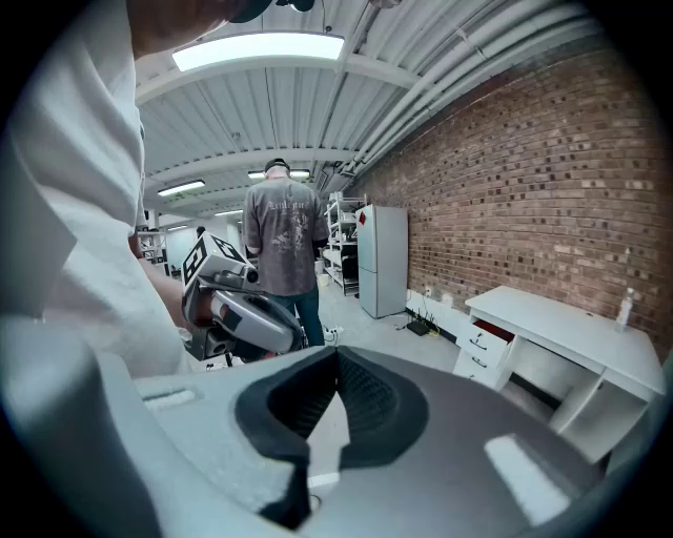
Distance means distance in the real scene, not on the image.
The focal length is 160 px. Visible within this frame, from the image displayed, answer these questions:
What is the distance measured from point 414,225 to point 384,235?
429mm

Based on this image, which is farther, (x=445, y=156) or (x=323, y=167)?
(x=323, y=167)

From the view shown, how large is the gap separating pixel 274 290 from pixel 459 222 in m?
1.554

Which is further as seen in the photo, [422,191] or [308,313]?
[422,191]

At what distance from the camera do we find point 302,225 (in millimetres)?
794

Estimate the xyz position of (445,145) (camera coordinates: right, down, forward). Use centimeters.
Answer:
(99.7, -114.1, 107.9)

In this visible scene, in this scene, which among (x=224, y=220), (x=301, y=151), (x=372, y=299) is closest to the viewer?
(x=372, y=299)

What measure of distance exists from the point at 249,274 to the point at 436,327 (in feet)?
6.304

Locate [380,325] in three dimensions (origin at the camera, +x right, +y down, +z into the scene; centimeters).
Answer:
(51.6, 69.8, 183.7)

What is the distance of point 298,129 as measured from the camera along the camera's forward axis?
1824 millimetres

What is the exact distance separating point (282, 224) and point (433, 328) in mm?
1831

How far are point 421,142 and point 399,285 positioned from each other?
170.2 cm

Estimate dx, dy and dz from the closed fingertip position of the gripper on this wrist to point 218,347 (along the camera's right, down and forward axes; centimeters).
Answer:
(-13.5, 4.1, 4.3)

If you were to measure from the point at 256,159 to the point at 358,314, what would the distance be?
298.9 cm

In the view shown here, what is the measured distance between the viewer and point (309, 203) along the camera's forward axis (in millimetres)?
796

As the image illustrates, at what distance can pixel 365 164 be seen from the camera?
94.13 inches

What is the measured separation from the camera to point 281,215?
0.731 metres

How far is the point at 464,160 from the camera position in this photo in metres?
0.953

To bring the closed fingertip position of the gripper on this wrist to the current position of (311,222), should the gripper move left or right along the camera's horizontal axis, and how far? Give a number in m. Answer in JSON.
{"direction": "left", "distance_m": 0.135}

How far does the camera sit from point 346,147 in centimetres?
242.0

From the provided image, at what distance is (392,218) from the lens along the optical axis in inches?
68.53

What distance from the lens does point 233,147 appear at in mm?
1894

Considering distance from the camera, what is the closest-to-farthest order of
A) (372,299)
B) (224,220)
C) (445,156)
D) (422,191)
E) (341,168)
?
(445,156) < (422,191) < (372,299) < (341,168) < (224,220)

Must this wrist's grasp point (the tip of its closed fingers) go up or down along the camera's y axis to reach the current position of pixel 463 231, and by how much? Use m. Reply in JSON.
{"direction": "up", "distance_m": 0.372}

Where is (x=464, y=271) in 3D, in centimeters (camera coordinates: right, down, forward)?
(113.0, 3.1, 119.7)

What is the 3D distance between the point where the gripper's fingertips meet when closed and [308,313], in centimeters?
92.8

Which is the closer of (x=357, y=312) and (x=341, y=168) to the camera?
(x=357, y=312)
